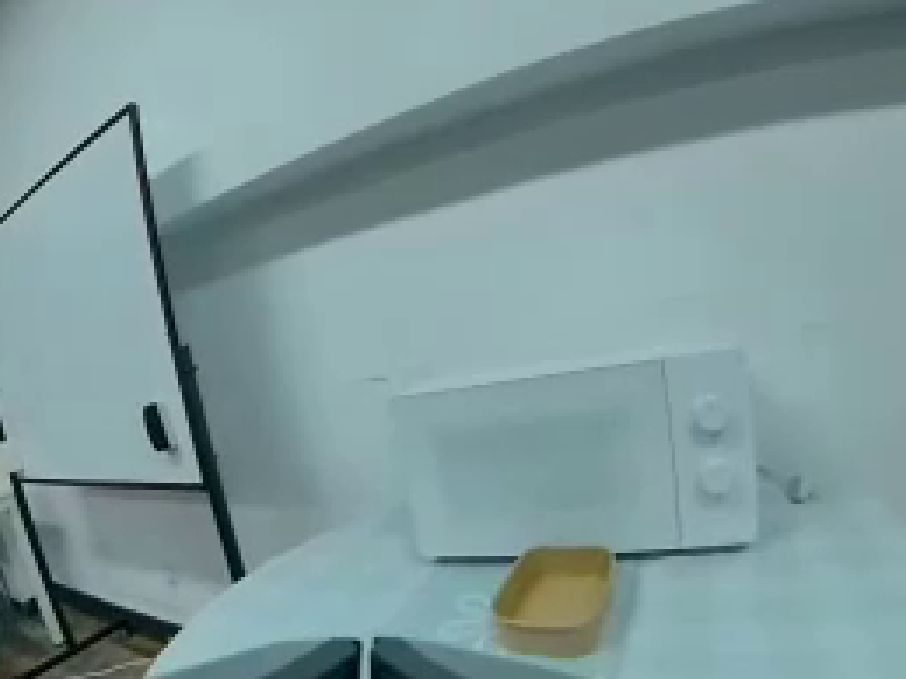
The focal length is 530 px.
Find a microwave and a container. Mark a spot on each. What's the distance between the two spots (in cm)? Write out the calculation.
Microwave: pixel (627, 456), depth ≈ 60.4 cm
Container: pixel (557, 600), depth ≈ 58.5 cm
Gap across the image ≈ 19.1 cm
Depth gap = 60.4 − 58.5 = 1.9 cm
Distance = √(gap across the image² + depth gap²) = √(19.1² + 1.9²) = 19.2 cm
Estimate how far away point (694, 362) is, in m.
0.55
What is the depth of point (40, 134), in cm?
152.9
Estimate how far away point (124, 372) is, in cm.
122.5
